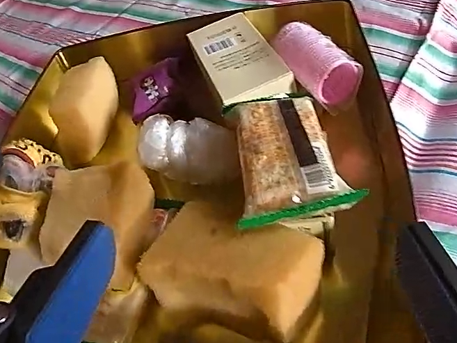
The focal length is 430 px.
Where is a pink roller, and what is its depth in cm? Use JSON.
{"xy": [319, 63], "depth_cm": 27.5}
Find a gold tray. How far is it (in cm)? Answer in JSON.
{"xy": [362, 333], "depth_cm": 20.2}
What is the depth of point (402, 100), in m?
0.32
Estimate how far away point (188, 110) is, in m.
0.35
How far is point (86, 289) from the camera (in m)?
0.10
